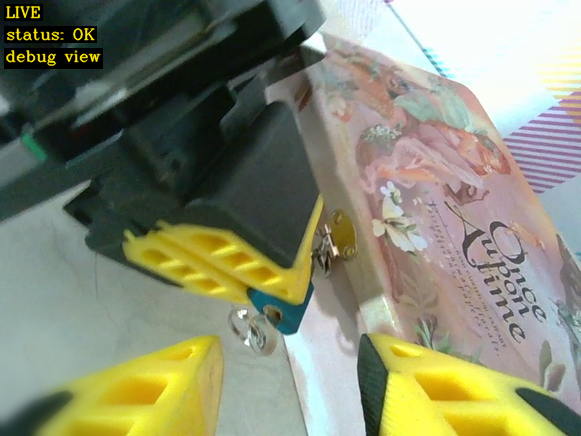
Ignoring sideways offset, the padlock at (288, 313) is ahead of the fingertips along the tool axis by 3.2 cm.
